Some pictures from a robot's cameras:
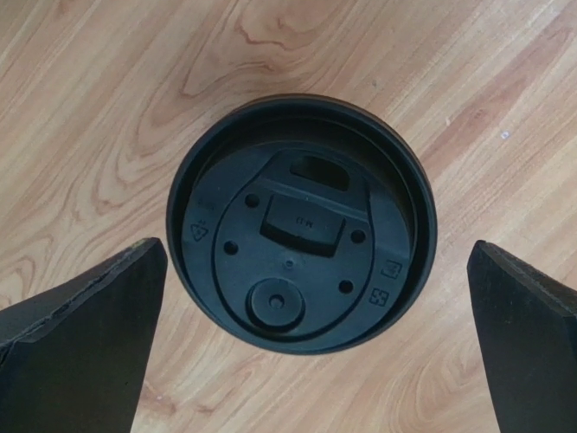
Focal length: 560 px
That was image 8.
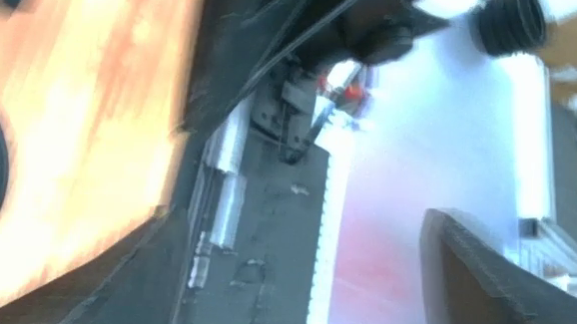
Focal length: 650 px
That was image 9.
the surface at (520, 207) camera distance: 34.4 in
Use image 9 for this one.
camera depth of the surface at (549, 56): 123.7 in
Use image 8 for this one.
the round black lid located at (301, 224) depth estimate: 6.8 in
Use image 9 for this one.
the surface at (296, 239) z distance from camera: 20.5 in
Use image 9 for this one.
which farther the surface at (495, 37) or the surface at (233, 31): The surface at (495, 37)
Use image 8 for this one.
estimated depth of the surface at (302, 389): 12.3 in
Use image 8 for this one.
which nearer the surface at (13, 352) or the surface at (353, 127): The surface at (13, 352)
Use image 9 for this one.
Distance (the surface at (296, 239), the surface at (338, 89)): 6.4 in
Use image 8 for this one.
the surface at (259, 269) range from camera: 7.0 in
